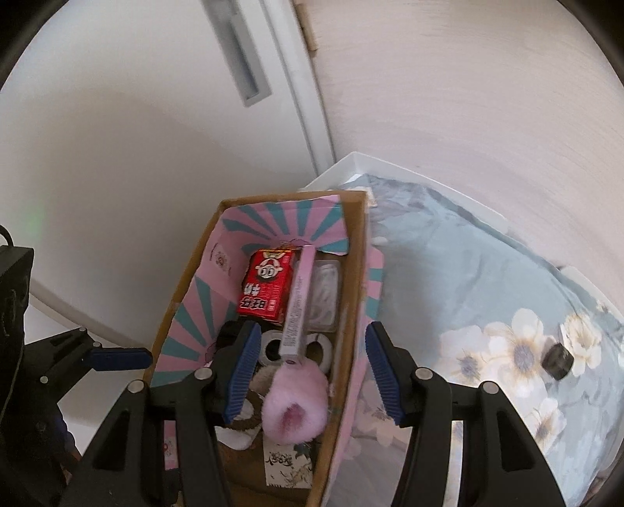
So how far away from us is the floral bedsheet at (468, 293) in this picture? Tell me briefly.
About 21.6 cm.

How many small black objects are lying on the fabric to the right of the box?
One black object

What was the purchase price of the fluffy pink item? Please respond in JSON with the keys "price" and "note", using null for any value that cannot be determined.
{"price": null, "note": "The purchase price cannot be determined from the photo."}

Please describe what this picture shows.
The picture shows black gripper fingers with blue pads in front of an open cardboard box holding a red packet, a fluffy pink item and other small items, beside a pale blue floral cloth on which a small black object lies.

